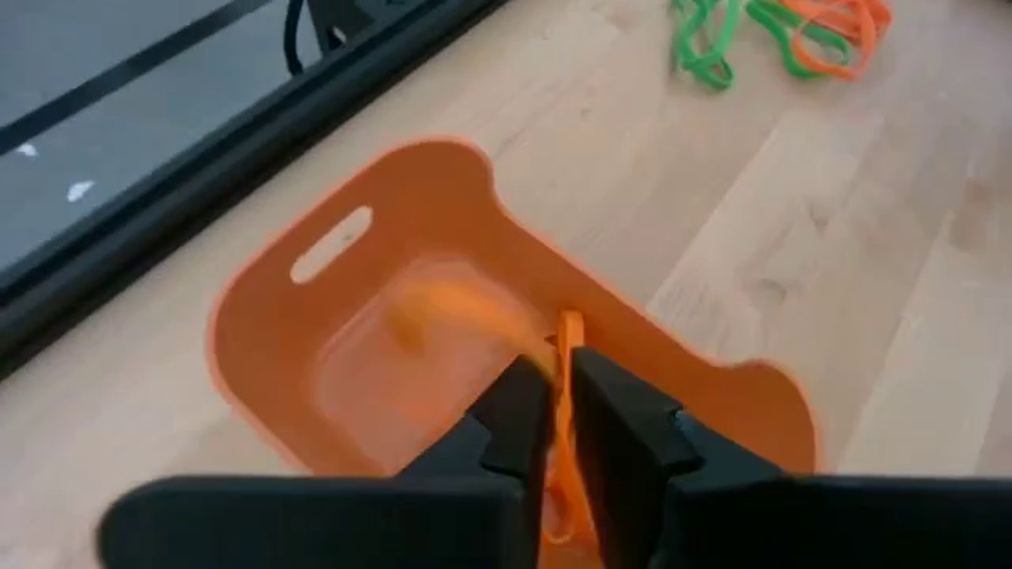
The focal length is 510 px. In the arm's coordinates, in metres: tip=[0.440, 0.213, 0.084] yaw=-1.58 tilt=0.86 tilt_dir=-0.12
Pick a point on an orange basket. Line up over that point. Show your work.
Orange basket: pixel (350, 403)
Going straight down, the gripper lands at: (509, 456)
Error right in the image ≈ -0.056 m
Error up in the image ≈ 0.015 m
Image right, in the arm's axes = (cos(yaw), sin(yaw)) = (cos(-1.58), sin(-1.58)) = (-0.009, -1.000)
Image up, in the arm's axes = (-sin(yaw), cos(yaw)) = (1.000, -0.009)
Move = error right * image right + error up * image up = -0.056 * (-0.009, -1.000) + 0.015 * (1.000, -0.009) = (0.016, 0.056) m
New position = tip + move = (0.440, 0.213) + (0.016, 0.056) = (0.456, 0.269) m
Distance to move = sqrt(0.016^2 + 0.056^2) = 0.058 m
Lined up already (within 0.02 m)? 0.058 >= 0.02, so no
